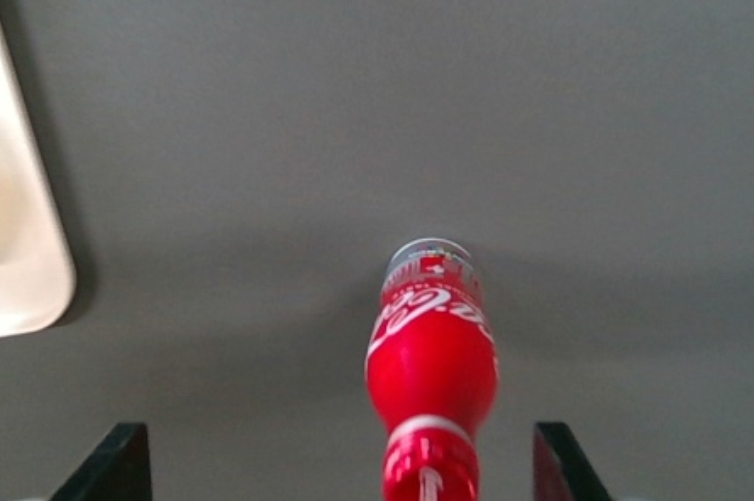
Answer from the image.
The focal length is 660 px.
How far forward is the red coke bottle at x=429, y=369, measured from the fingertips along where the gripper points?
(a) 0.5 inches
(b) 1.0 inches
(c) 2.1 inches
(d) 4.4 inches
(c)
Which way, and how far, should the hand shift sideways to be centered on the red coke bottle at x=429, y=369?
(a) 1.1 inches left
(b) 1.1 inches right
(b)
